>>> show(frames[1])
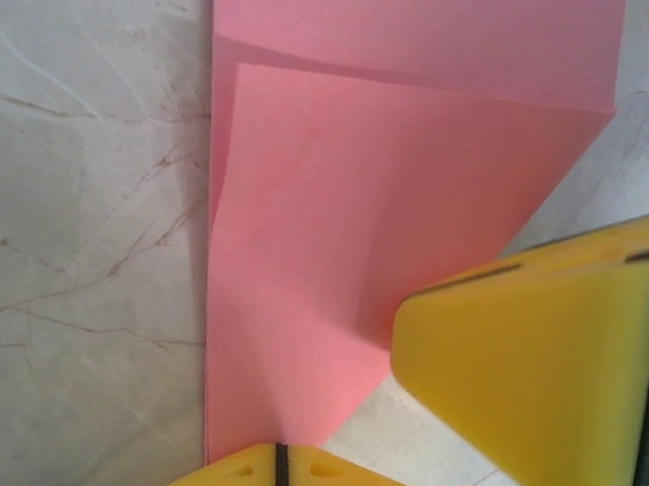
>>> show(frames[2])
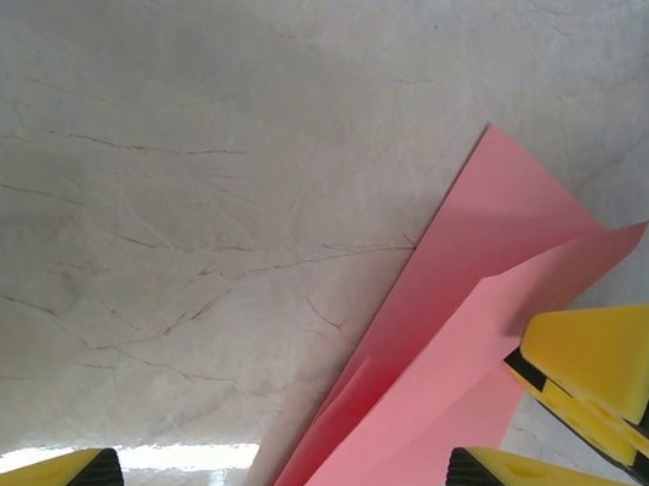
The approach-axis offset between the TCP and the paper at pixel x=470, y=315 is 3 in.
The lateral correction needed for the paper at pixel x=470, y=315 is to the right.
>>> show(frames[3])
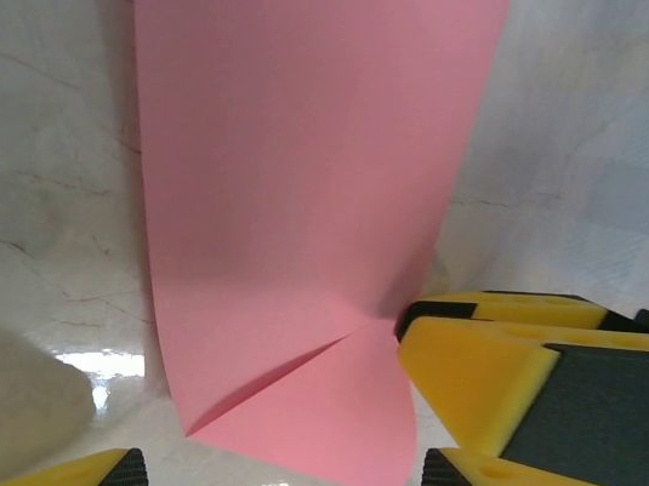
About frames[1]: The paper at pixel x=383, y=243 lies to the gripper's right.
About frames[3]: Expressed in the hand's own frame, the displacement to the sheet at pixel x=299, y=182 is 0 in to the right, 2 in up and 2 in forward.
